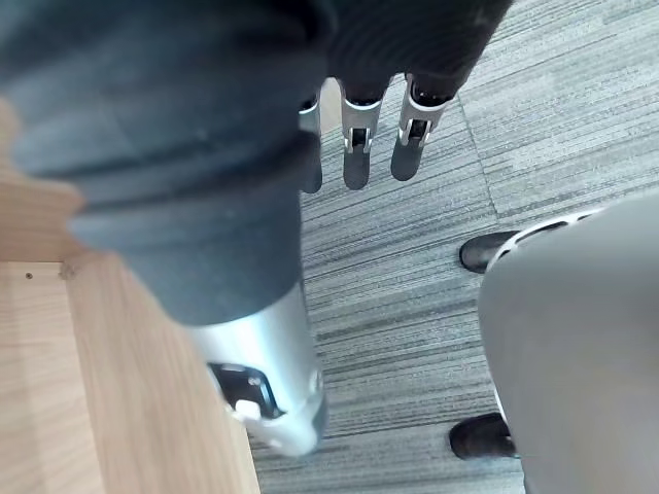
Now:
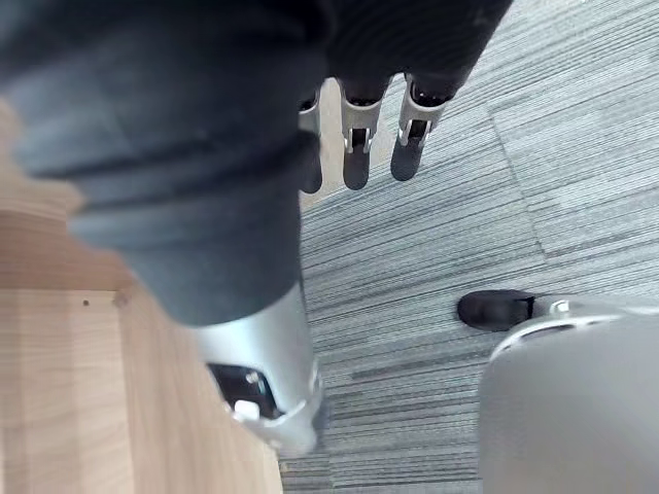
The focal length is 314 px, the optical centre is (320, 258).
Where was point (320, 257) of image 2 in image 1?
hidden
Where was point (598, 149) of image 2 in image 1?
[551, 111]
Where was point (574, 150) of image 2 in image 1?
[528, 112]
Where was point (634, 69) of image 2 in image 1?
[589, 31]
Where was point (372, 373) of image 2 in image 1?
[335, 334]
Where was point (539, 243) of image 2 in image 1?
[492, 204]
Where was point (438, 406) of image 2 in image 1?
[397, 361]
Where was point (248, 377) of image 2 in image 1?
on the gripper
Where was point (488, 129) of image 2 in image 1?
hidden
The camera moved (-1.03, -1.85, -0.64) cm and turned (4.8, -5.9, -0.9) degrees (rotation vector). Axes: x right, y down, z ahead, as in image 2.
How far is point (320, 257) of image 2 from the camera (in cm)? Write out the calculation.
In image 1: hidden, so can't triangulate
Estimated depth ~ 68.2 cm
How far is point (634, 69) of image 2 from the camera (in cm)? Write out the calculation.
In image 1: (589, 31)
Lens distortion: too large to triangulate
Estimated depth ~ 49.6 cm
